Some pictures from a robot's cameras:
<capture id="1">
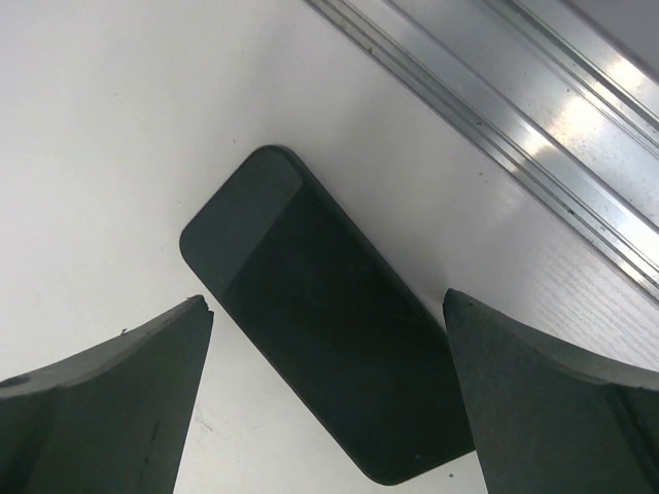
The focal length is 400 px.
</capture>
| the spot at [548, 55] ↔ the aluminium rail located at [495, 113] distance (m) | 0.023 |
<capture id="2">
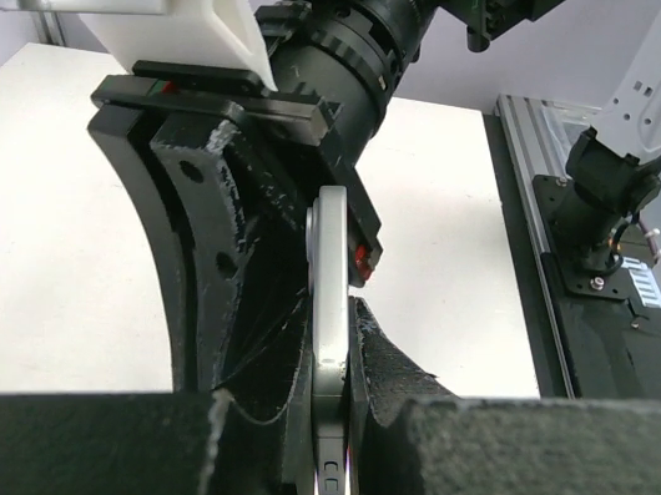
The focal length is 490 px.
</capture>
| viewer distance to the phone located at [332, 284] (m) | 0.115 |
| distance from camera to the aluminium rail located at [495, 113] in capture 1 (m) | 0.137 |
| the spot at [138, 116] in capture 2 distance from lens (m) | 0.136 |
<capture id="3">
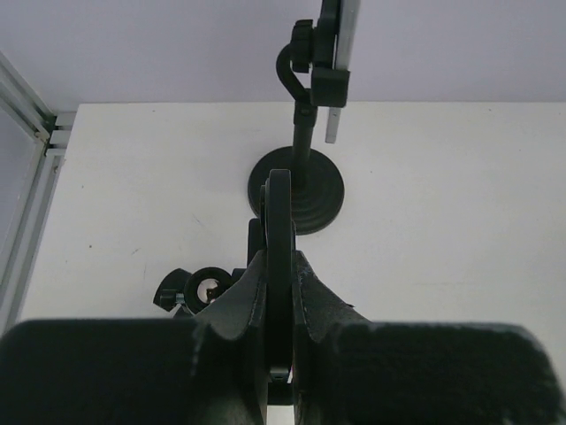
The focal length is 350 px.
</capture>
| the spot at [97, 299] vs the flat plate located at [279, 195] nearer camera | flat plate located at [279, 195] |
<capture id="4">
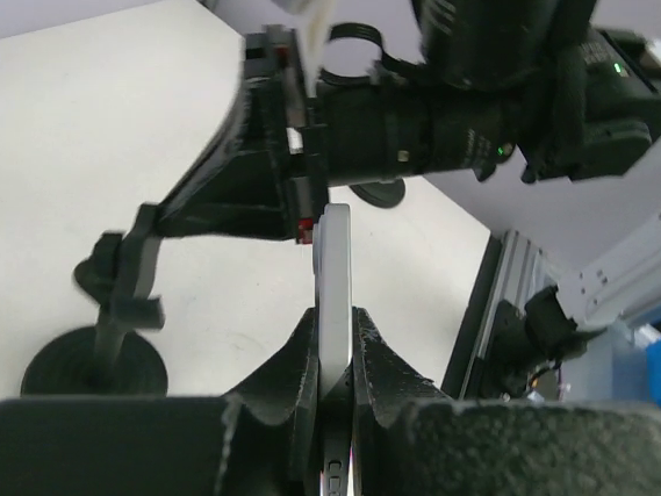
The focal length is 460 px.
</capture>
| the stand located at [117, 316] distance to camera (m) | 0.247 |
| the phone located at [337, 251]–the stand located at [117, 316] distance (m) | 0.172 |
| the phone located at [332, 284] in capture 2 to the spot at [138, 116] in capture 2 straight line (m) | 0.073 |
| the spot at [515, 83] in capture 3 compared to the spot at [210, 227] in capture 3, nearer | spot at [210, 227] in capture 3 |
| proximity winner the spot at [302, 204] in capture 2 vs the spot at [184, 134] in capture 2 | spot at [184, 134] in capture 2 |
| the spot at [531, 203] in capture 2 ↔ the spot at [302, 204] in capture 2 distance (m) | 0.534 |
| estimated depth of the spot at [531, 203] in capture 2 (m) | 0.618 |
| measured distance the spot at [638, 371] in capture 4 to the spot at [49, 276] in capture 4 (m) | 0.914 |
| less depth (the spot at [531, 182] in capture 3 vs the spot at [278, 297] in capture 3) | spot at [278, 297] in capture 3 |
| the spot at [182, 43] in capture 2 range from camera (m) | 0.128 |
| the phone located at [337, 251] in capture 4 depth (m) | 0.126 |
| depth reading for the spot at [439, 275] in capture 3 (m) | 0.373 |
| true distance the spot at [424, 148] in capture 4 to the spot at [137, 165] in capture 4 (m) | 0.428 |
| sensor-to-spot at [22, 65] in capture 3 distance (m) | 0.403 |
